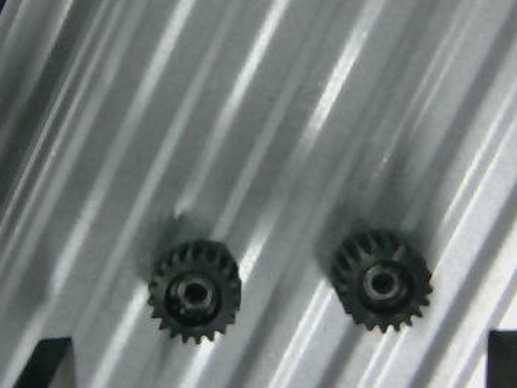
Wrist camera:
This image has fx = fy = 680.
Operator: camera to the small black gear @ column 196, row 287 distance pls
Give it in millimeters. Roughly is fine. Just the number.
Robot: 157
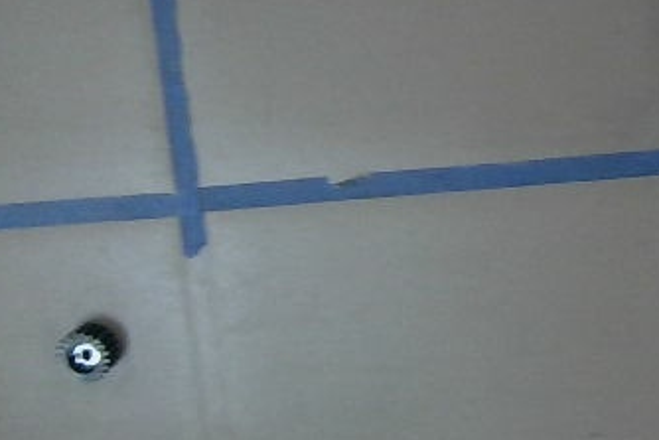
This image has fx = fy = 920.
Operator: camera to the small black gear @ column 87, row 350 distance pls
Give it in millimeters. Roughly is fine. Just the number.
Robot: 366
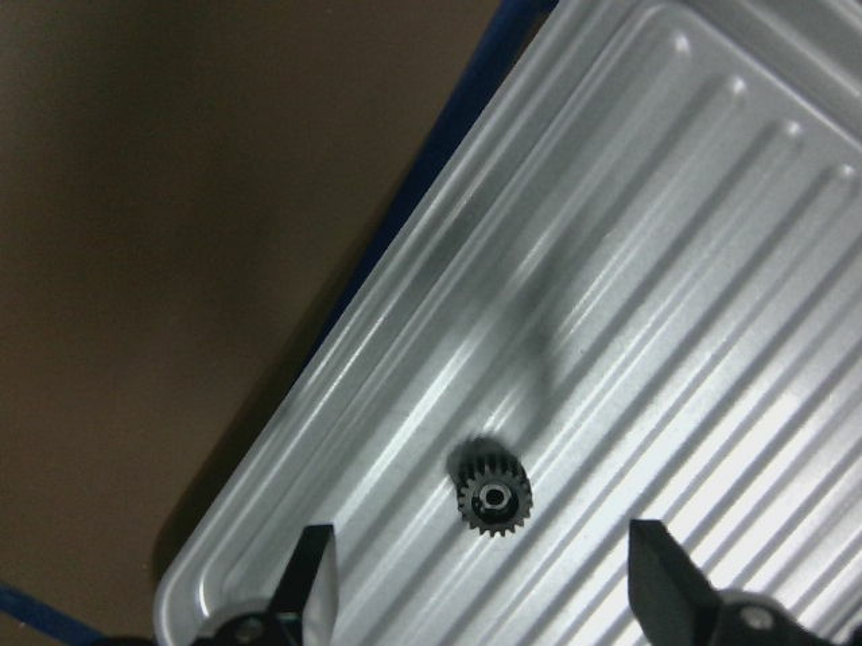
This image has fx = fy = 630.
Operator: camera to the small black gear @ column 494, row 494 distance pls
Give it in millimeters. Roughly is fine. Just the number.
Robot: 181
